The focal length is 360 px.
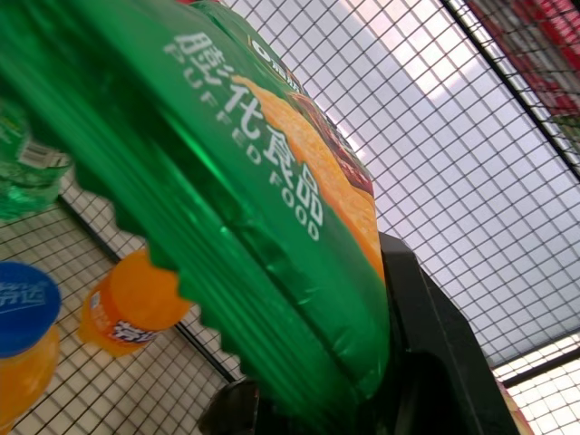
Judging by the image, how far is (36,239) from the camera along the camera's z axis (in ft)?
1.077

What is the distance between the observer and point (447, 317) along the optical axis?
0.212 ft

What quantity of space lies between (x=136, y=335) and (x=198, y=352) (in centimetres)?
15.3

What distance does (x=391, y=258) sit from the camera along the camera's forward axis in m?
0.074

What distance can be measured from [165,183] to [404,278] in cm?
4.8

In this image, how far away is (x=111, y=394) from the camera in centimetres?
29.6

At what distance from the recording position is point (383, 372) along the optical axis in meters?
0.059

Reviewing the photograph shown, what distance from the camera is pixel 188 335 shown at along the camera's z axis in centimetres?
41.3

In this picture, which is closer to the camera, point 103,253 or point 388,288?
point 388,288

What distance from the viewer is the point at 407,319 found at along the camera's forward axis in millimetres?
62

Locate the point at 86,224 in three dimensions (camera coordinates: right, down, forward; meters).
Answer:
(-0.222, 0.009, 0.393)

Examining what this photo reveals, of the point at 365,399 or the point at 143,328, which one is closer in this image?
the point at 365,399

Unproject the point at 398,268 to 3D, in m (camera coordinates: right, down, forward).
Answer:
(0.023, 0.011, 0.072)

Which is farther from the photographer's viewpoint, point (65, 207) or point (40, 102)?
point (65, 207)

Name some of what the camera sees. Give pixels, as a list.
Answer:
- bag (236, 207)

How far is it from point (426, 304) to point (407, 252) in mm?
16

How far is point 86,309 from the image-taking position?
29.0cm

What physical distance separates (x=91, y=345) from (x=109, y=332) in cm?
5.4
